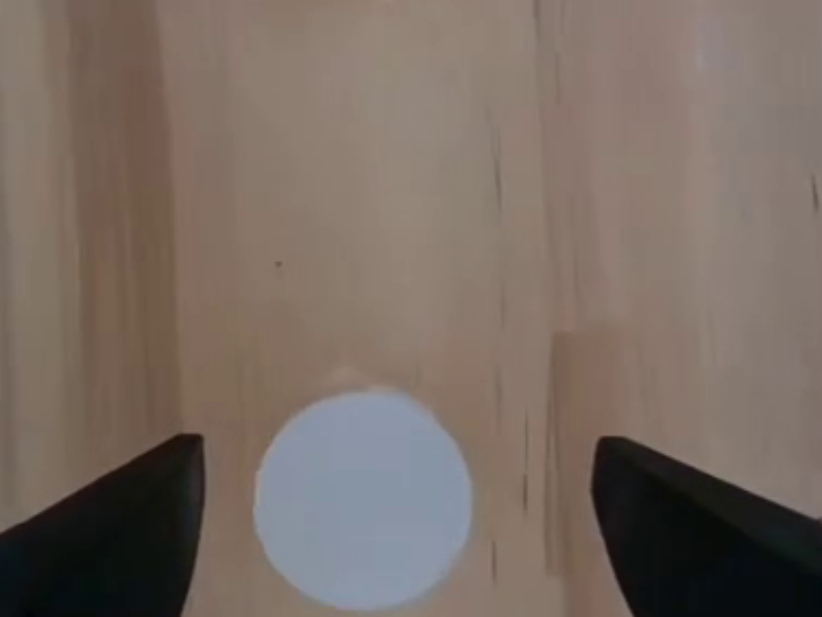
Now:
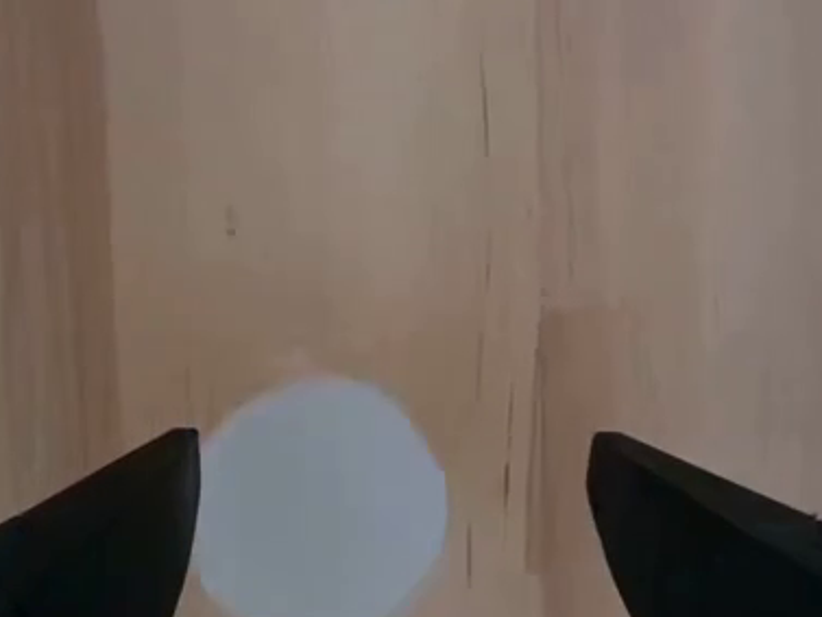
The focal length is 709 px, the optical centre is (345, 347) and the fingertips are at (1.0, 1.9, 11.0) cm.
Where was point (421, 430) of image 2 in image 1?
[450, 437]
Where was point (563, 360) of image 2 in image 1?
[574, 375]
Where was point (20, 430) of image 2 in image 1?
[97, 438]
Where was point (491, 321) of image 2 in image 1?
[508, 343]
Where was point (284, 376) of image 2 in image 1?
[332, 388]
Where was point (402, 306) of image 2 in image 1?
[429, 329]
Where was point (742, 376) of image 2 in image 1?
[737, 389]
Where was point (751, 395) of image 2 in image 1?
[746, 406]
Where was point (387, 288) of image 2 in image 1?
[414, 316]
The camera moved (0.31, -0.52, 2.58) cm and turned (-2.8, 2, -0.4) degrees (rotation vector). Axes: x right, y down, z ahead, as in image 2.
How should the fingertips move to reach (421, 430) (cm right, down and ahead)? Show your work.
Match in image 1: (450, 437)
Lens distortion: small
Without the rotation = (450, 437) rotated by (2.8, -2, 0.4) degrees = (424, 402)
Parallax in y = 402 − 430 = -28 px
Pixels from centre = 402 − 347 = 55 px
Depth = (focal length × move down − pixels from centre × move ahead) ÷ parallax = (709 × (-0.52) − 55 × 2.58) ÷ (-28) = (-368.68 − 141.9) ÷ (-28) = -510.58 ÷ (-28) = 18.2 cm
Right of the camera = (x − centre x) × depth ÷ focal length = (421 − 345) × 18.2 ÷ 709 = 2.0 cm
Down from the camera = (y − centre y) × depth ÷ focal length = (430 − 347) × 18.2 ÷ 709 = 2.1 cm
Offset = (right, down, depth) − fingertips = (2.0, 2.1, 18.2) − (1.0, 1.9, 11.0) = (1.0, 0.2, 7.2) cm
Between the fingers? no
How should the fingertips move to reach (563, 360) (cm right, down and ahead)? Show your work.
Match in image 1: (574, 375)
Lens distortion: small
Without the rotation = (574, 375) rotated by (2.8, -2, 0.4) degrees = (547, 342)
Parallax in y = 342 − 360 = -18 px
Pixels from centre = 342 − 347 = -5 px
Depth = (focal length × move down − pixels from centre × move ahead) ÷ parallax = (709 × (-0.52) − (-5) × 2.58) ÷ (-18) = (-368.68 − (-12.9)) ÷ (-18) = -355.78 ÷ (-18) = 19.8 cm
Right of the camera = (x − centre x) × depth ÷ focal length = (563 − 345) × 19.8 ÷ 709 = 6.1 cm
Down from the camera = (y − centre y) × depth ÷ focal length = (360 − 347) × 19.8 ÷ 709 = 0.4 cm
Offset = (right, down, depth) − fingertips = (6.1, 0.4, 19.8) − (1.0, 1.9, 11.0) = (5.1, -1.5, 8.8) cm
Between the fingers? no
